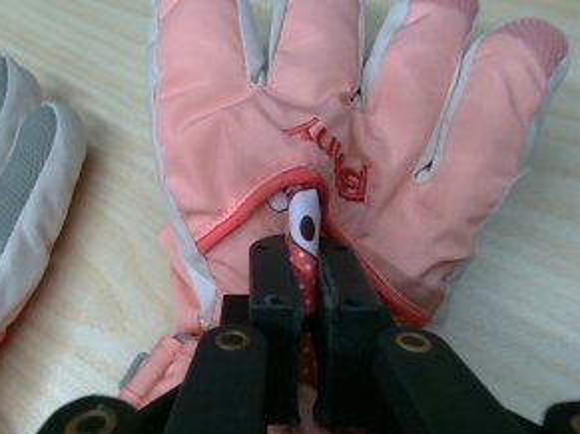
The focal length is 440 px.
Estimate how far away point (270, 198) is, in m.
0.106
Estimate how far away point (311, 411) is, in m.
0.084
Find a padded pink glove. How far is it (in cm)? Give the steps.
Position in the image: (403, 134)
Opposite edges: (158, 168), (521, 168)
Span in pixels = 521 − 158 = 363 px
True span ≈ 8.9 cm
Distance = focal length × true span ÷ span in pixels = 440 × 8.9 ÷ 363 = 10.8 cm
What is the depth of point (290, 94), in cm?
11.3
